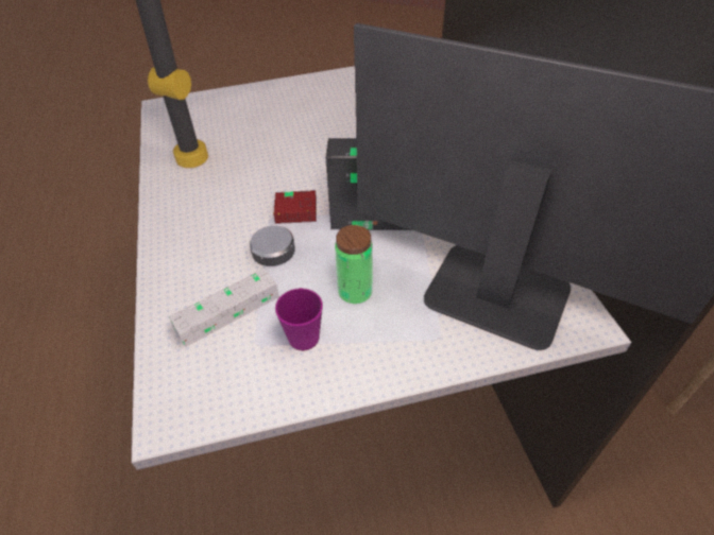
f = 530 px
Q: camera to the box located at column 224, row 307 distance pls
[cm]
A: ~87.6 cm
Q: More than 60 cm between the camera and the jar located at column 354, row 263? Write 1 for yes and 0 for no.
A: 1
Q: Could you work out the distance between the box located at column 224, row 307 and the monitor located at column 564, row 177 in cm?
A: ~55.5 cm
Q: Looking at this photo, what's the depth of the monitor located at column 564, row 177 in cm?
A: ~71.7 cm
Q: what depth is the spot at pixel column 294, row 326 at
[cm]
A: ~79.2 cm
Q: Compare the depth of the spot at pixel column 278, row 246 and the spot at pixel column 428, row 417; which is closer to the camera?
A: the spot at pixel column 278, row 246
Q: is the spot at pixel column 547, row 382 closer than 90 cm to the camera
Write 1 for yes and 0 for no.
A: 0
Q: is the camera less than 92 cm away from the spot at pixel column 469, row 55
Write 1 for yes and 0 for no.
A: 1
